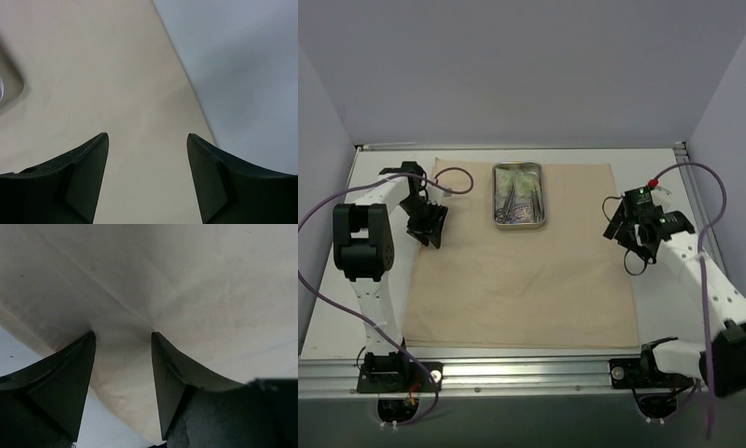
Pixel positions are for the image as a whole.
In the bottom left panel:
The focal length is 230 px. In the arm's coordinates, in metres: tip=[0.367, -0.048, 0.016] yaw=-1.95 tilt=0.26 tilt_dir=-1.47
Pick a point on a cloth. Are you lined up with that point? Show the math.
Cloth: at (177, 236)
Where the gripper would land: (120, 334)
Error right in the image ≈ 0.029 m
Error up in the image ≈ 0.064 m
Image right, in the arm's axes = (cos(yaw), sin(yaw)) = (cos(-1.95), sin(-1.95)) = (-0.370, -0.929)
Image up, in the arm's axes = (-sin(yaw), cos(yaw)) = (0.929, -0.370)
Move = error right × image right + error up × image up = 0.029 × (-0.370, -0.929) + 0.064 × (0.929, -0.370) = (0.049, -0.051) m
Goal = tip + move = (0.367, -0.048) + (0.049, -0.051) = (0.416, -0.099) m
Length of the move = √(0.049² + (-0.051)²) = 0.071 m
Lined up (within 0.02 m)? 0.071 ≥ 0.02, so no
